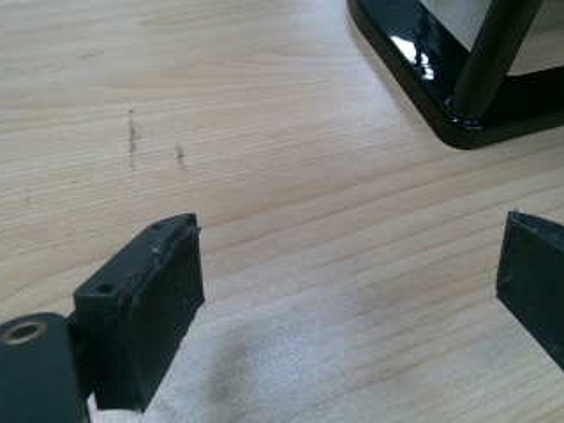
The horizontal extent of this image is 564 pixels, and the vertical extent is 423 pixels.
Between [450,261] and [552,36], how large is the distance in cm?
18.1

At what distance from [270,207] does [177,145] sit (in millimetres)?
56

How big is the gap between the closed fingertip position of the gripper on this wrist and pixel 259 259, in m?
0.043

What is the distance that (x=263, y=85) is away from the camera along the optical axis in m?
0.202

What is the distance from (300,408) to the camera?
11.6 cm

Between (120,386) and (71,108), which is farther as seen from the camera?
(71,108)

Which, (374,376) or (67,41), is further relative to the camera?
(67,41)

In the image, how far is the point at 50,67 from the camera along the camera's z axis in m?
0.217

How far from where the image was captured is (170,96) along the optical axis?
0.655 feet

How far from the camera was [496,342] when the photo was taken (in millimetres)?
123

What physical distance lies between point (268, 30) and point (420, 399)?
0.209 m

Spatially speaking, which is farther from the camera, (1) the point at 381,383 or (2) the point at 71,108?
(2) the point at 71,108

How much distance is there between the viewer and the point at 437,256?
14.2 centimetres

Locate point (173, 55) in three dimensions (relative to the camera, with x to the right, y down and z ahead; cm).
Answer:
(-6.1, -8.8, 21.9)

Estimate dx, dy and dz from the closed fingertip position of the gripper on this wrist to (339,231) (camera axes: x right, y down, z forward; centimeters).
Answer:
(0.5, 0.0, 3.8)

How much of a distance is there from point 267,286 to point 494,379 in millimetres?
81

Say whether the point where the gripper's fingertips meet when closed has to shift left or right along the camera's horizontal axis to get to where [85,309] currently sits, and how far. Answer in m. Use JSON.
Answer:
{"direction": "left", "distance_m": 0.050}

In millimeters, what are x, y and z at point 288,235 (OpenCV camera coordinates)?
(3, 9, 150)

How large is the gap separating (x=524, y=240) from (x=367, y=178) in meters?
0.086

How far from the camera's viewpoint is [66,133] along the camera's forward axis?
0.187 m

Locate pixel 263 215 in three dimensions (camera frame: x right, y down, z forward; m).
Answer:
(-0.007, 0.002, 0.156)

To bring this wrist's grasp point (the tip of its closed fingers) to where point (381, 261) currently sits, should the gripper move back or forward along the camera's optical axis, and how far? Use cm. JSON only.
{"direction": "forward", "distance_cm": 2.9}

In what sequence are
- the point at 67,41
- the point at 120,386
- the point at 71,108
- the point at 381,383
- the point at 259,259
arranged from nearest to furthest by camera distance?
the point at 120,386, the point at 381,383, the point at 259,259, the point at 71,108, the point at 67,41

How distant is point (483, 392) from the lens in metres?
0.115

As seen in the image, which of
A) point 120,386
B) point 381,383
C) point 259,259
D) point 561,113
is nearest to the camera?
point 120,386

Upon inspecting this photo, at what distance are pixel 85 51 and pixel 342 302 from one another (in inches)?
7.95

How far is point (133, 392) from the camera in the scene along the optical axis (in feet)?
0.226
